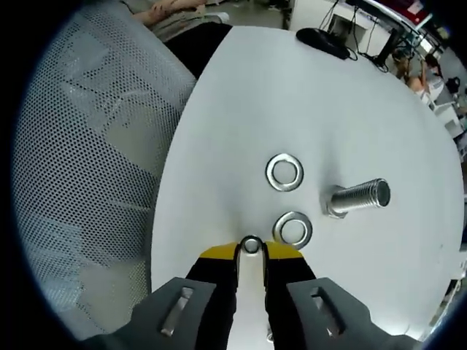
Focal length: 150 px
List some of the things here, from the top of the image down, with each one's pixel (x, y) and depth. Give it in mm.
- silver metal washer: [282, 157]; 143 mm
- silver metal bolt: [376, 192]; 67 mm
- silver metal washer: [302, 218]; 129 mm

